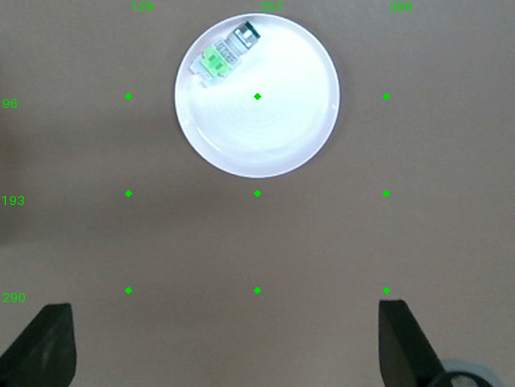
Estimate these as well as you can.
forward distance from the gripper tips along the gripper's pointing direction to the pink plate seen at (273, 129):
17.3 inches
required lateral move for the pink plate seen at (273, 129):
Right
